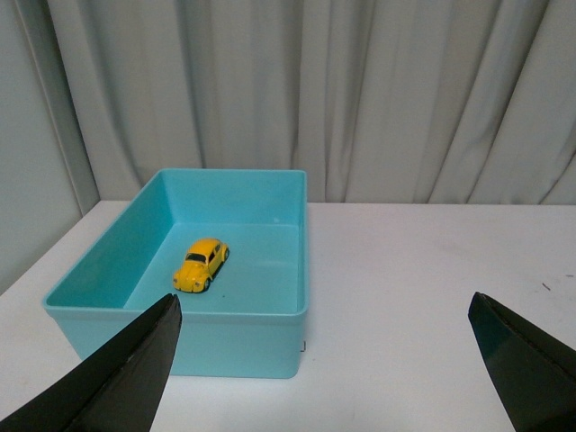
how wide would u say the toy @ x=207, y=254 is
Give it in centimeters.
4.5

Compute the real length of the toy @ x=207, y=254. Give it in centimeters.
8.2

